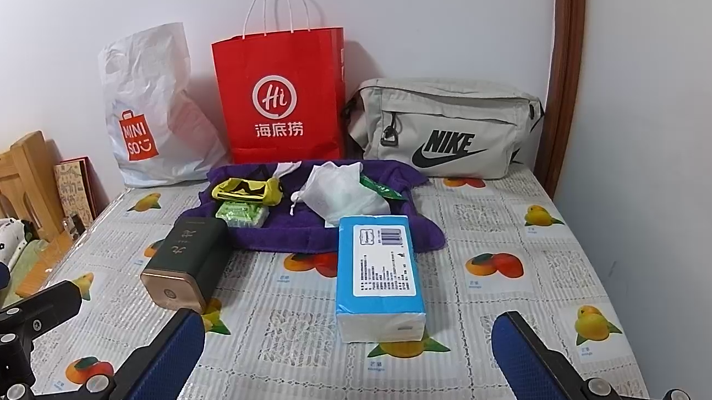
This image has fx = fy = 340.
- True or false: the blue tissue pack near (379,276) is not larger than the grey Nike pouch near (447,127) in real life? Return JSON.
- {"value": "true"}
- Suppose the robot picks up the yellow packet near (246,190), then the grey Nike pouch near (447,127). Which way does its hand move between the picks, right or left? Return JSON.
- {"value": "right"}
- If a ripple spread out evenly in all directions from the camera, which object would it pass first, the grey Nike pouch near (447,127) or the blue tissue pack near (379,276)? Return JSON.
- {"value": "the blue tissue pack"}
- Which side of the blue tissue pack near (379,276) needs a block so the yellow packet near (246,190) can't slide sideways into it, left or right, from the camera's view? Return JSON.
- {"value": "left"}
